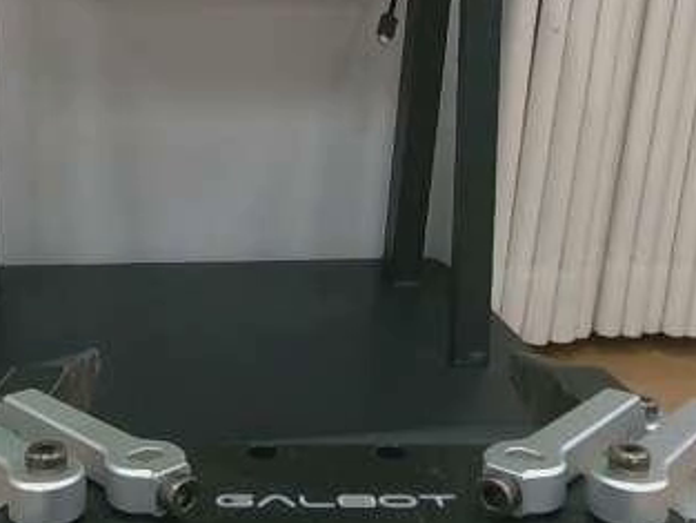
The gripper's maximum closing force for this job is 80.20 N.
1. Does the camera see pixel (252, 85) from a shorter distance than pixel (76, 328)? Return a boolean.
False
2. Depth reading at pixel (236, 54) in centimetres? Reply in plain English.
Pixel (236, 54) has a depth from the camera of 107.8 cm.
3. Depth estimate for pixel (681, 170), please. [centimetres] Reply in plain English.
In camera coordinates, pixel (681, 170) has a depth of 112.1 cm.
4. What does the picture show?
A gripper with silver metal linkages is in front of a dark flat surface with dark upright posts, a pale panel behind, and whitish pleated material on the right.
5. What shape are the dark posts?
Long, straight and narrow
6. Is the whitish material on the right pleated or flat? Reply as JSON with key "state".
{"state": "pleated"}
7. What depth would a depth sensor at the camera report for the point located at (210, 366) in centimetres? Reply in plain English.
The point located at (210, 366) is at a depth of 88.9 cm.
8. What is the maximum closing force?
The maximum closing force is 80.20 N.
